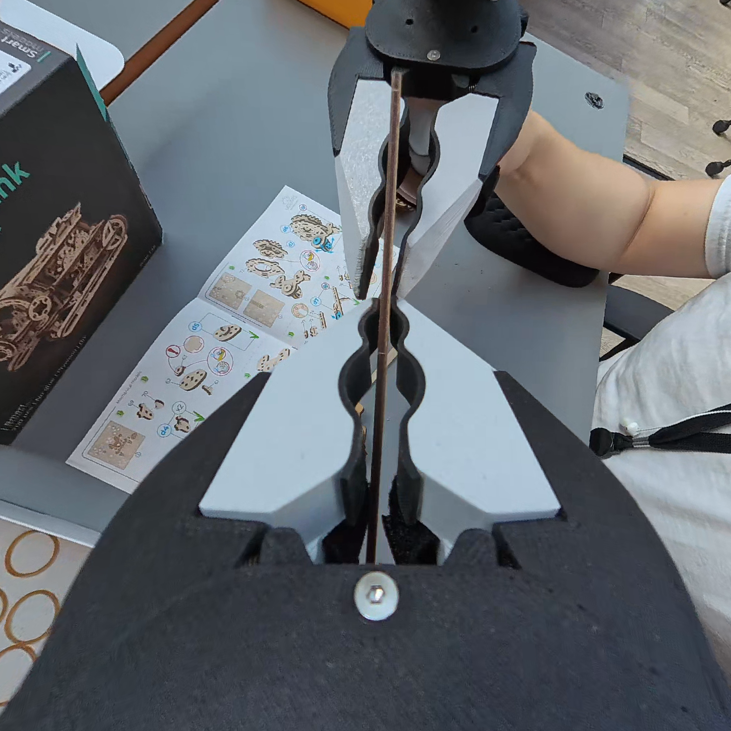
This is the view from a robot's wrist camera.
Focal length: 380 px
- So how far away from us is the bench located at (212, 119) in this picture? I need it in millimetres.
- Roughly 390 mm.
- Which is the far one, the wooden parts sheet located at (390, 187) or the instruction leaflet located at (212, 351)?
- It would be the instruction leaflet.
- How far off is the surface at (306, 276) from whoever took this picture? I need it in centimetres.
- 36.0 cm or so.
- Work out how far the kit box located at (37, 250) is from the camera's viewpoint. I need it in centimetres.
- 22.2 cm.
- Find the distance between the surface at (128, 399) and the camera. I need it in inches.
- The depth is 11.9 in.
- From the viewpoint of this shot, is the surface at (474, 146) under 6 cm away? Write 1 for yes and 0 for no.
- 0
